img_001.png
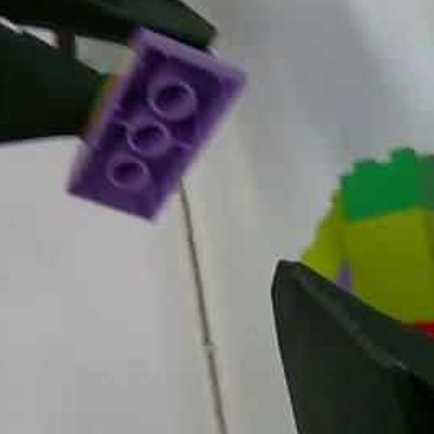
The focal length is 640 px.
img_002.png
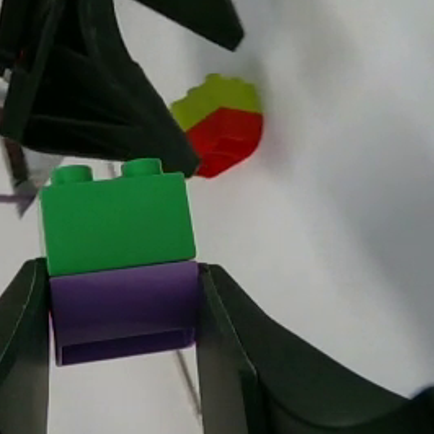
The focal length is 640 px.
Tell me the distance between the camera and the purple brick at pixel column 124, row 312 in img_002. The purple brick at pixel column 124, row 312 in img_002 sits 5.3 in from the camera.
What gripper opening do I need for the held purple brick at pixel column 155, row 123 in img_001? The held purple brick at pixel column 155, row 123 in img_001 has a width of 1.3 in.
